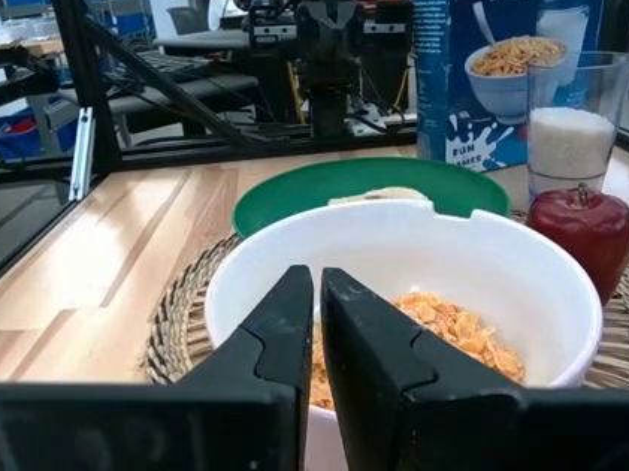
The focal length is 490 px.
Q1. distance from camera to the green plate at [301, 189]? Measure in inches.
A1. About 21.8 inches.

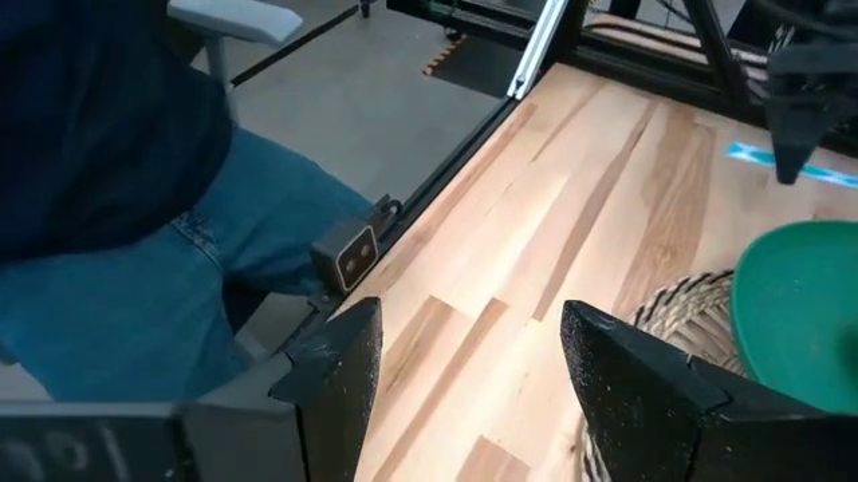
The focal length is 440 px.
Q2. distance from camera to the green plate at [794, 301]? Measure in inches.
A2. About 13.6 inches.

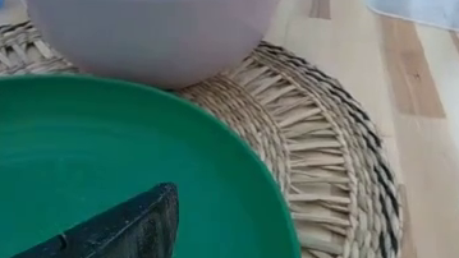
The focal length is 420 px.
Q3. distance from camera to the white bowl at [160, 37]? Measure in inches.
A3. About 9.2 inches.

